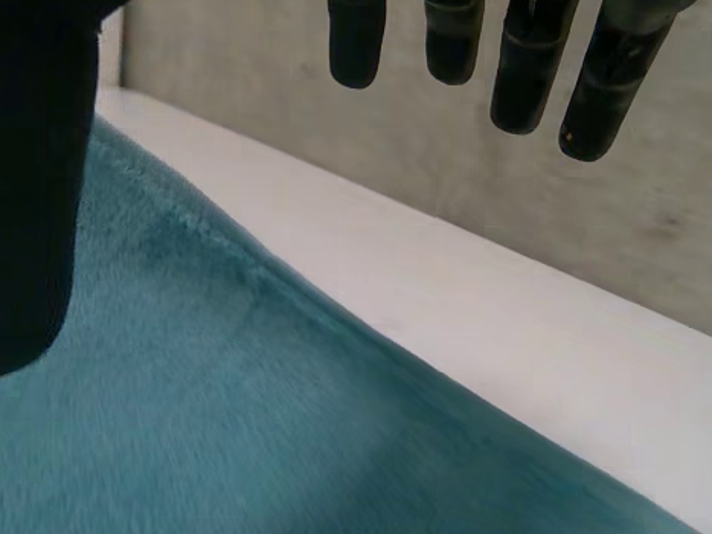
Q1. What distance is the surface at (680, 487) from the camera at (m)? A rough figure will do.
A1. Around 0.33 metres.

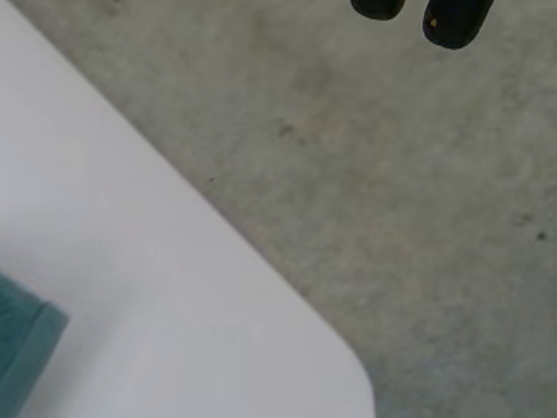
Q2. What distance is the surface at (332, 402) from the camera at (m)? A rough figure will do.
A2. Around 0.56 metres.

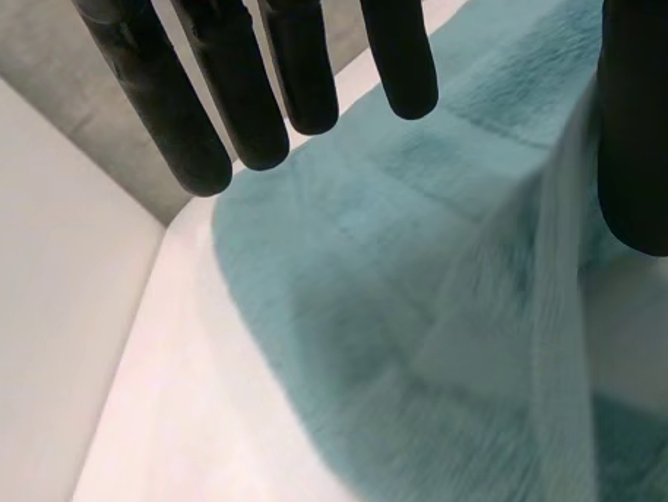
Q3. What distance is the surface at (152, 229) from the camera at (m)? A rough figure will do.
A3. Around 0.63 metres.

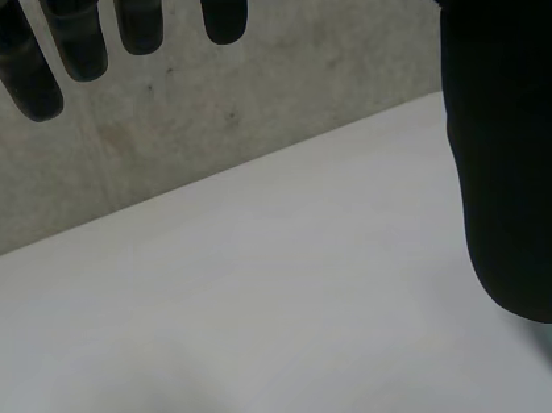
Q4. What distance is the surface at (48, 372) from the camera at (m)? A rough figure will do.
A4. Around 0.42 metres.

